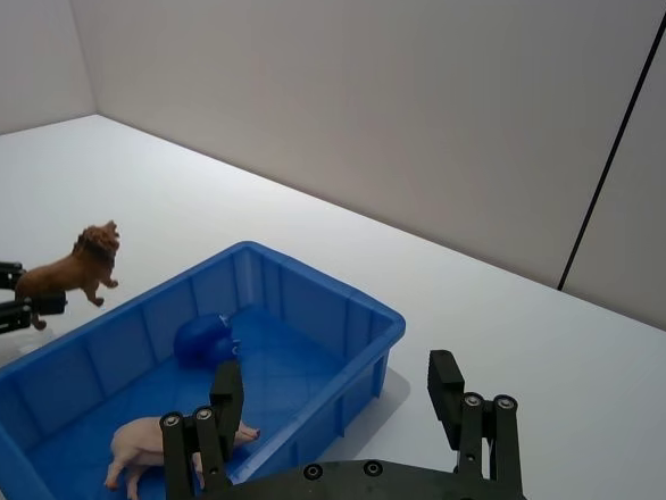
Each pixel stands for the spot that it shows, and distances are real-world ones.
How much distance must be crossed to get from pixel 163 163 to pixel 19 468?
1.915 feet

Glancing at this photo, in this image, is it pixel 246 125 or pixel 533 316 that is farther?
pixel 246 125

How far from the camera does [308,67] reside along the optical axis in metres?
0.583

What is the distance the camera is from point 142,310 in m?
0.343

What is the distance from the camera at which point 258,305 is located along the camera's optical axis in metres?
0.438

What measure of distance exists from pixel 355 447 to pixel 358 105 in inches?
15.84

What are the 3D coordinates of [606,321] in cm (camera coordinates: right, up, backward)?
(27.2, -7.1, -44.8)

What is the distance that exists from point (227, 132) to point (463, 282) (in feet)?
1.481

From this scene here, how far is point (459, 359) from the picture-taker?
1.315ft

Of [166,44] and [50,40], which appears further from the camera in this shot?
[50,40]

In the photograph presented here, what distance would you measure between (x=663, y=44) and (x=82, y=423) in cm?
53.9

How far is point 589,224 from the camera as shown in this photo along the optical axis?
1.483 ft

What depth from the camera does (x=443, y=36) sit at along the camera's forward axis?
1.527 feet

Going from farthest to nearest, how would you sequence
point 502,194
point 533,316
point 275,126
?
point 275,126, point 502,194, point 533,316

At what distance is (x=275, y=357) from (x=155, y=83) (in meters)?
0.622

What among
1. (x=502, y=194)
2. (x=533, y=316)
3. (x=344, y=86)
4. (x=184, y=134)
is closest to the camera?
(x=533, y=316)

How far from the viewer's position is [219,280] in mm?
401

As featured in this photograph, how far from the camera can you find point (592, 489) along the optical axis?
0.992 ft

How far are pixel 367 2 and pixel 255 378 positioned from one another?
417 millimetres

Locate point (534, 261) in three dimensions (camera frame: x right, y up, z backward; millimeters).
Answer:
(224, -13, -502)

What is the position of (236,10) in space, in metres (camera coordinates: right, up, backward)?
(-0.132, 0.330, -0.613)

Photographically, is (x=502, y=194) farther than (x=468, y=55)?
Yes

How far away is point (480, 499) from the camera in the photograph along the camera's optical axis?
10.3cm
